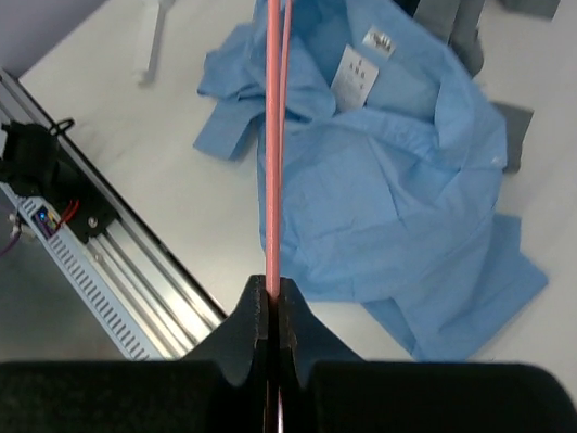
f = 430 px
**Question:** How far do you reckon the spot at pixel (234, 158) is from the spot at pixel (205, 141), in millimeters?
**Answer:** 52 mm

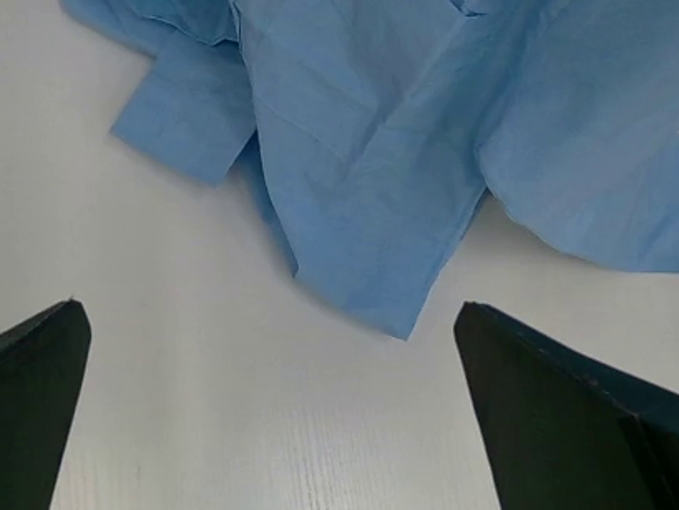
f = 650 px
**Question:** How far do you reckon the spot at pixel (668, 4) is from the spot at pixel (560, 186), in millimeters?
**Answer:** 112 mm

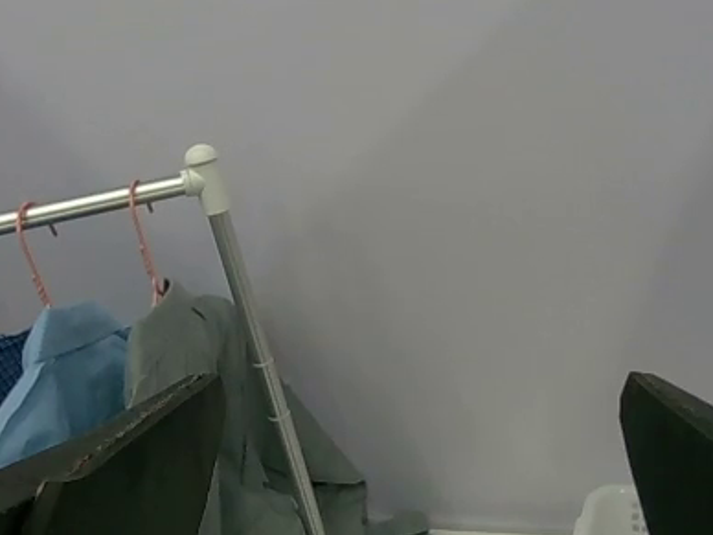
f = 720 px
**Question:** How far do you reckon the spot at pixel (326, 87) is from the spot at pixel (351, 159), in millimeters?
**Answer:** 79 mm

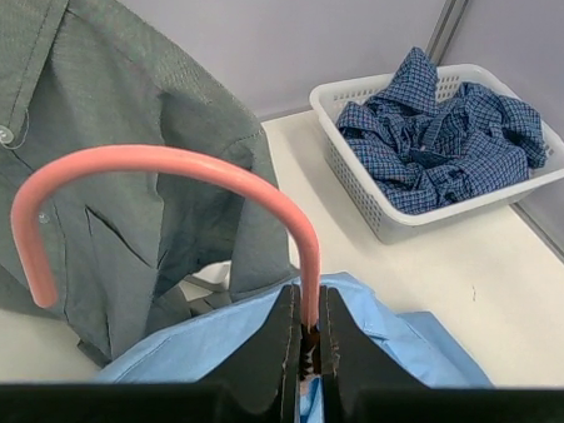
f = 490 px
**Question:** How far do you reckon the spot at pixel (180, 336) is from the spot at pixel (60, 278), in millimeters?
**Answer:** 168 mm

